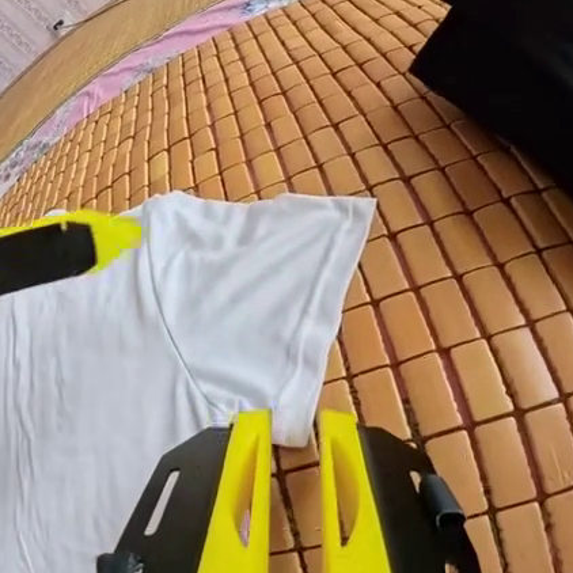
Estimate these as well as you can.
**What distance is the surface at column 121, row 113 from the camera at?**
Approximately 44.5 cm.

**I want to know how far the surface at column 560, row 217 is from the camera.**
Approximately 17.8 cm.

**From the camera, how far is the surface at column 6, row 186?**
Approximately 55.4 cm.

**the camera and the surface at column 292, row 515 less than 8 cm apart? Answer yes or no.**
No.

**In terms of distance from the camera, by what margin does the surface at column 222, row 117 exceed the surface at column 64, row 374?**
Approximately 6.8 cm.

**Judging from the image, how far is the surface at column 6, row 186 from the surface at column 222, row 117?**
Approximately 46.5 cm.

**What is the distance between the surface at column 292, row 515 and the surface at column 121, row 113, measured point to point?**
Approximately 48.6 cm.

